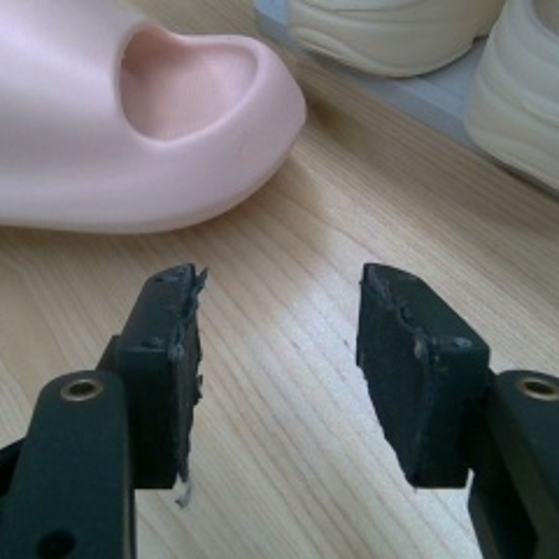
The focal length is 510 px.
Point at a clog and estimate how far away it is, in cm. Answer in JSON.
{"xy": [392, 38], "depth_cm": 19.8}
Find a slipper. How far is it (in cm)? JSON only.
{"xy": [31, 112], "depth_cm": 17.4}
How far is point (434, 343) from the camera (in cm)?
7.3
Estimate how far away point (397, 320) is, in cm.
8.4
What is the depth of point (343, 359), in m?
0.17
